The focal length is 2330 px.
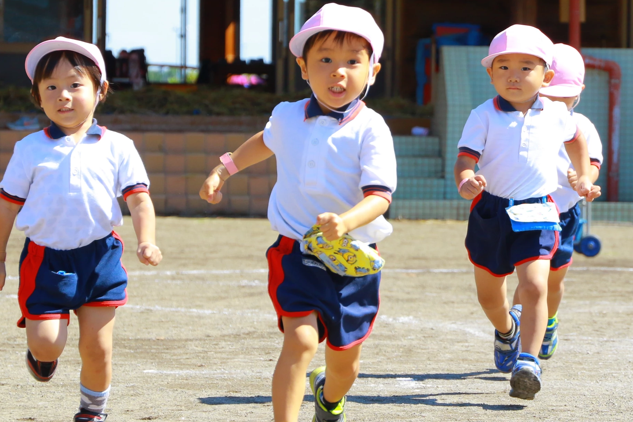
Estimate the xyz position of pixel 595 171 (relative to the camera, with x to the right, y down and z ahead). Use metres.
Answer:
(1.32, -0.19, 11.04)

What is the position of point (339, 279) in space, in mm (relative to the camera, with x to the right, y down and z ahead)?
(71, 211, 7190)

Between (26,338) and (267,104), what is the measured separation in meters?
18.1

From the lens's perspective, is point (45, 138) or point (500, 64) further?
point (500, 64)

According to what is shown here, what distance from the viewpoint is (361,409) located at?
899cm

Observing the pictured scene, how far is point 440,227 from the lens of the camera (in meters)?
24.4

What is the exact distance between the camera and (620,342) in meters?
12.0

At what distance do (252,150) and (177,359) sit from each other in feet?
10.9

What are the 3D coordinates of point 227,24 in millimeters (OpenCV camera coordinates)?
(-1719, -3581, 44780)

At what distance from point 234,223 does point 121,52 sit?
428 inches

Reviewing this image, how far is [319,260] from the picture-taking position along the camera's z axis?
23.1ft

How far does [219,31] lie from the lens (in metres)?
45.0

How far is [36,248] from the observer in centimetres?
775

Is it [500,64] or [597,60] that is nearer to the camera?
[500,64]

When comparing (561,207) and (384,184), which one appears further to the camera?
(561,207)

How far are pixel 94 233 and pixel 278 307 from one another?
885 mm

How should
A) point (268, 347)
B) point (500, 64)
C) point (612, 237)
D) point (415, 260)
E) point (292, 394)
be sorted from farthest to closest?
point (612, 237), point (415, 260), point (268, 347), point (500, 64), point (292, 394)

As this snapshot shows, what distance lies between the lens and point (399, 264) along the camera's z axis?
18373mm

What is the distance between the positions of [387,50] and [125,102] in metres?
5.77

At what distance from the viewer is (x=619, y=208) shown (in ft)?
85.0

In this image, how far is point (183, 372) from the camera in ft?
33.9

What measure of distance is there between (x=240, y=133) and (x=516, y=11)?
9.38 metres

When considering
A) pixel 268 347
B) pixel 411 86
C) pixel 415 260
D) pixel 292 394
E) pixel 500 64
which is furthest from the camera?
pixel 411 86
